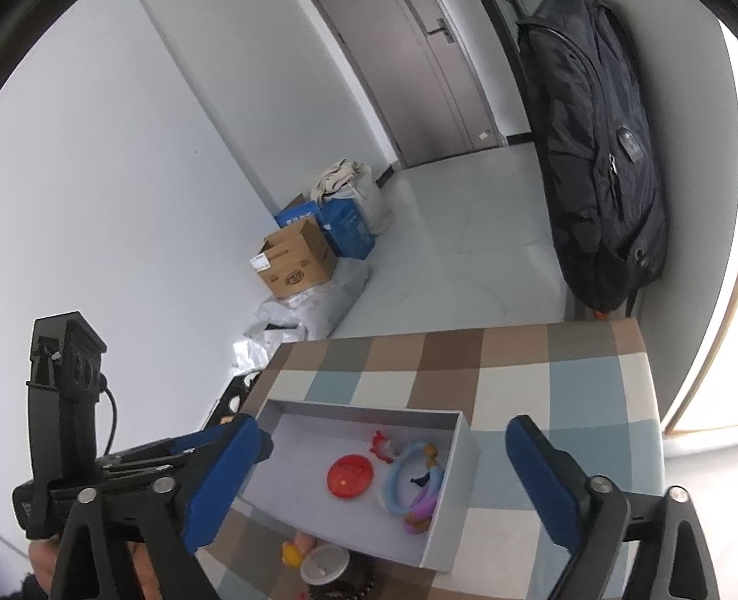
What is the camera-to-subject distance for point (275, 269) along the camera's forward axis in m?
1.185

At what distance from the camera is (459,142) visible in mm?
2135

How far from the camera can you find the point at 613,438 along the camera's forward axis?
154 millimetres

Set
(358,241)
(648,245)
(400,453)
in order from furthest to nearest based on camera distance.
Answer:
(358,241) > (648,245) > (400,453)

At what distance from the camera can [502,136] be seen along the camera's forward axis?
1962 mm

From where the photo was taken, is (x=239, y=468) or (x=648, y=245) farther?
(x=648, y=245)

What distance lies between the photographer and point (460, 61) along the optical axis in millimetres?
1676

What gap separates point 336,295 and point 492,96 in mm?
1850

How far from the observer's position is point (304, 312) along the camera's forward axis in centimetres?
114.8

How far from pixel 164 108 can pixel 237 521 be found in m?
1.360

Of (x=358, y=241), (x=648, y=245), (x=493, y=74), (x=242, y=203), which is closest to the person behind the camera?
(x=648, y=245)

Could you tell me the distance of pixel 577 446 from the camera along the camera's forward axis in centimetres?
16.7

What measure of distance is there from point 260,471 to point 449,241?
1.202 meters

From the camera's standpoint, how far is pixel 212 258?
43.45 inches

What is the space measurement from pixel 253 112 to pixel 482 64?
60.89 inches

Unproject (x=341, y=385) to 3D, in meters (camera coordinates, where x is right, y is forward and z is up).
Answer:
(-0.030, 0.331, -0.092)

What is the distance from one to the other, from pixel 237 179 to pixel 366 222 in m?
0.650

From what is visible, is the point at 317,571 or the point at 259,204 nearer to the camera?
the point at 317,571

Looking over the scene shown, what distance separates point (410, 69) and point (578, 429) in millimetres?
2453

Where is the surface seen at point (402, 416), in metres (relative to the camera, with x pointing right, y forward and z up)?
(0.022, 0.201, -0.078)

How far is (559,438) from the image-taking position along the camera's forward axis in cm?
17.9

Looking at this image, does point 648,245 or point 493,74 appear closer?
point 648,245

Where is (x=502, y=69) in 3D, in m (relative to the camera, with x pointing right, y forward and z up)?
(0.878, 1.601, 1.620)
